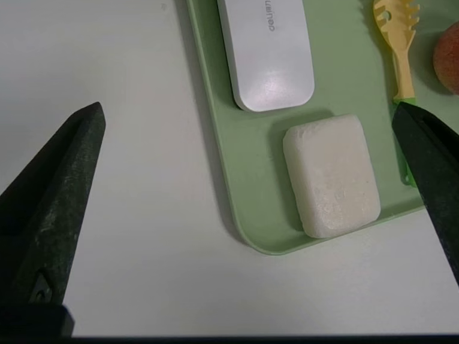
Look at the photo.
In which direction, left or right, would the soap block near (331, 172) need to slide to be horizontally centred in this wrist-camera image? Left.
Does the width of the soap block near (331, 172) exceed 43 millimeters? Yes.
